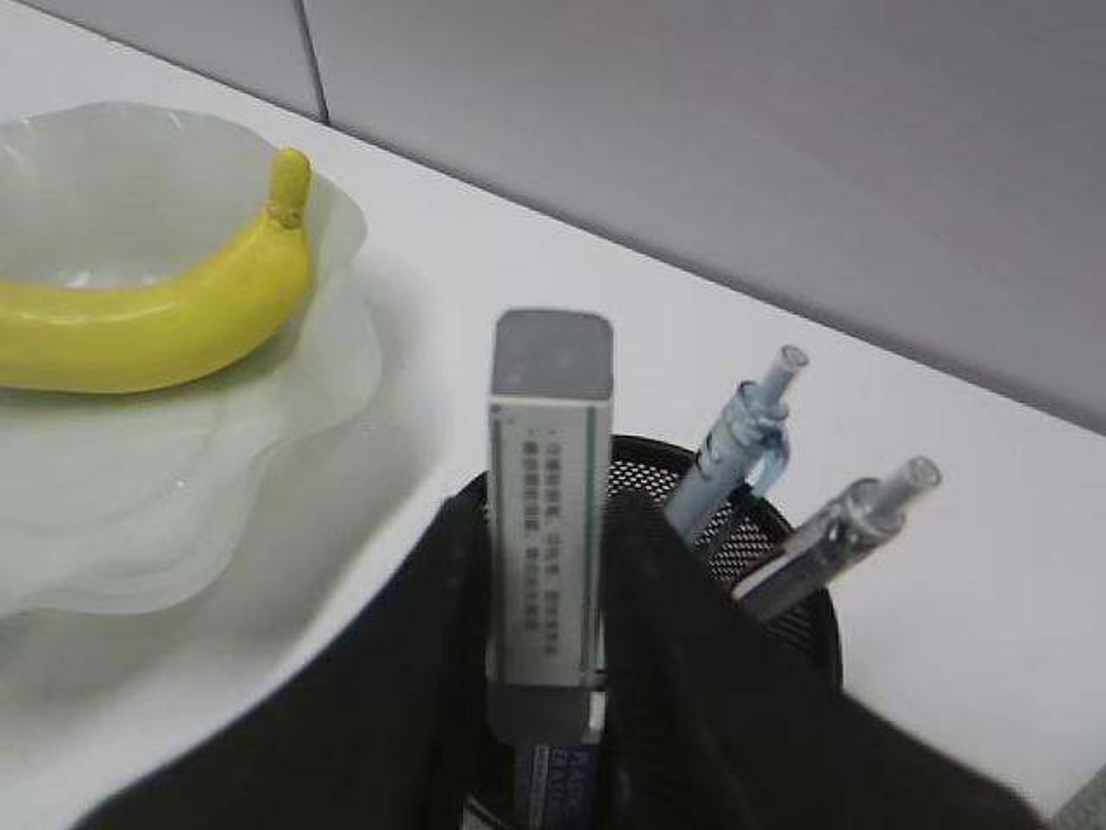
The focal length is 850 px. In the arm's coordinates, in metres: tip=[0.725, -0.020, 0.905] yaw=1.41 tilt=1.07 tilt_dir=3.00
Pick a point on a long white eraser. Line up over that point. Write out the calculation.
Long white eraser: at (548, 417)
Where the gripper would land: (549, 561)
Error right in the picture ≈ 0.001 m
Error up in the picture ≈ 0.008 m
Picture right, in the arm's axes = (cos(yaw), sin(yaw)) = (cos(1.41), sin(1.41)) = (0.160, 0.987)
Picture up, in the arm's axes = (-sin(yaw), cos(yaw)) = (-0.987, 0.160)
Move = error right × picture right + error up × picture up = 0.001 × (0.160, 0.987) + 0.008 × (-0.987, 0.160) = (-0.008, 0.002) m
Goal = tip + move = (0.725, -0.020) + (-0.008, 0.002) = (0.717, -0.018) m
Length of the move = √((-0.008)² + 0.002²) = 0.008 m
Already lined up (within 0.02 m)? 0.008 < 0.02, so yes
